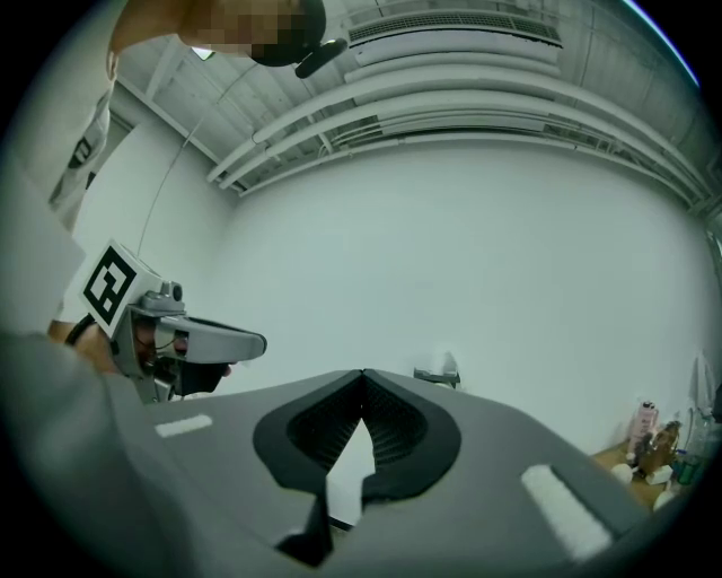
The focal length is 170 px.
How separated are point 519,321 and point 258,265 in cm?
159.8

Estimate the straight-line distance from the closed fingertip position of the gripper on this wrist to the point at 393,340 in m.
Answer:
0.626

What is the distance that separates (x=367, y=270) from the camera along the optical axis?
2.762ft

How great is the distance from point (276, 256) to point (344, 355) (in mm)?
847

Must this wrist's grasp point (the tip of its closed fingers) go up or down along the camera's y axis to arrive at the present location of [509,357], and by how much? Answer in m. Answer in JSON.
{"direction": "down", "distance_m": 0.219}

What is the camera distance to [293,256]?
1.071 m

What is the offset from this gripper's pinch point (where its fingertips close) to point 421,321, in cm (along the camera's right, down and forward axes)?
(25.2, 9.0, 57.1)

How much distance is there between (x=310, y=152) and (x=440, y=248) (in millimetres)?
1849

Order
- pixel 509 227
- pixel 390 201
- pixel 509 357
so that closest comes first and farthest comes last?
pixel 509 357, pixel 509 227, pixel 390 201

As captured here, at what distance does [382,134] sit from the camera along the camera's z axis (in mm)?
1084

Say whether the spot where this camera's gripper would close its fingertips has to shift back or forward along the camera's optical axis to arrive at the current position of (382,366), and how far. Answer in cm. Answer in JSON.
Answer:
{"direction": "forward", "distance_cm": 56.5}

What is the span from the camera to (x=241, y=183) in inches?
68.41

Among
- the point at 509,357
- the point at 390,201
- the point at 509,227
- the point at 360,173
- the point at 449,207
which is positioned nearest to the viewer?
the point at 509,357

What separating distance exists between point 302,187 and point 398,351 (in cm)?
148.5

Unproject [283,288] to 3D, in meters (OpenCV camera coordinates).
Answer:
(-0.493, 0.011, 1.013)

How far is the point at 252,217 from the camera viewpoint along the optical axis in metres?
1.523

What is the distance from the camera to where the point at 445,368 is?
0.587 meters

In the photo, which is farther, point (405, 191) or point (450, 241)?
point (405, 191)

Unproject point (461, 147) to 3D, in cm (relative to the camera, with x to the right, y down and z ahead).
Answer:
(70.8, -99.1, 90.6)

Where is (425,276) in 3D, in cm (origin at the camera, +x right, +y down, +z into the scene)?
(28.3, -4.7, 73.0)

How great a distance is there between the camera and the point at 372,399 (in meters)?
0.092

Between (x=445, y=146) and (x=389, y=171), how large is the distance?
475 mm

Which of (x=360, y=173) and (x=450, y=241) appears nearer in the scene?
(x=450, y=241)

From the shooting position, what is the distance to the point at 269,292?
105.0 cm

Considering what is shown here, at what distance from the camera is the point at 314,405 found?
2.57 inches

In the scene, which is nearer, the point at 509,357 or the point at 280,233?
the point at 509,357

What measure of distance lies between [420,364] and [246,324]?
1.126m
